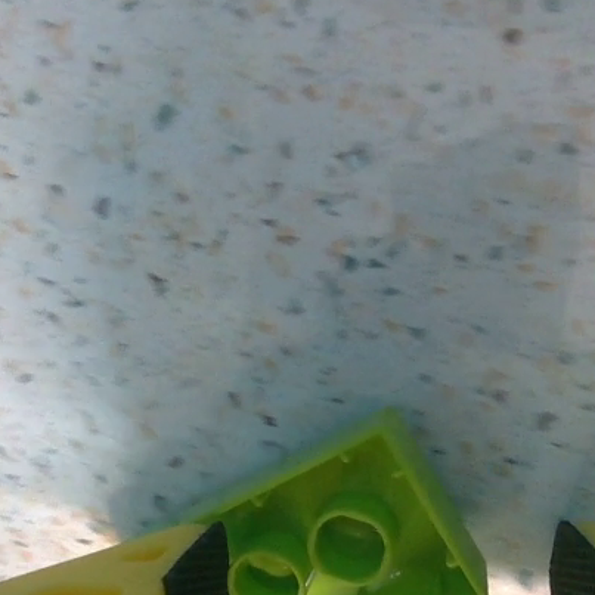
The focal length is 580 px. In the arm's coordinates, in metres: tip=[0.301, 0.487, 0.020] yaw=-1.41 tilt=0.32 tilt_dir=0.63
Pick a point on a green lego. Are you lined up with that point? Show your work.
Green lego: pixel (337, 569)
Spot straight below the gripper: (391, 552)
Error right in the image: about -0.009 m
Error up in the image: about -0.003 m
Image right, in the arm's axes = (cos(yaw), sin(yaw)) = (cos(-1.41), sin(-1.41)) = (0.160, -0.987)
Image up, in the arm's axes = (-sin(yaw), cos(yaw)) = (0.987, 0.160)
Move = error right * image right + error up * image up = -0.009 * (0.160, -0.987) + (-0.003) * (0.987, 0.160) = (-0.004, 0.008) m
Target = tip + move = (0.301, 0.487) + (-0.004, 0.008) = (0.297, 0.495) m
Length of the move = sqrt((-0.004)^2 + 0.008^2) = 0.009 m
Lined up (within 0.02 m)? 0.009 < 0.02, so yes
